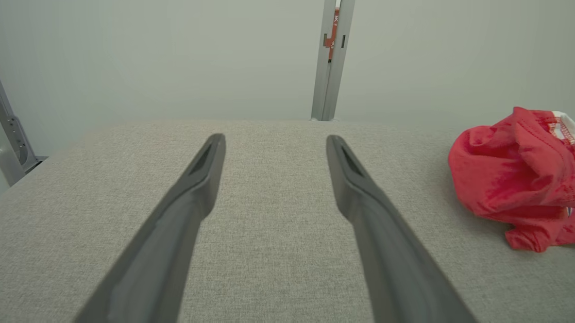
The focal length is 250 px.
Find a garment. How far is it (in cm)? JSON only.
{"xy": [520, 159], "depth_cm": 23.3}
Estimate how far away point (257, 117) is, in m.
0.82
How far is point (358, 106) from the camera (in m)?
0.81
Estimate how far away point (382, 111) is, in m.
0.82
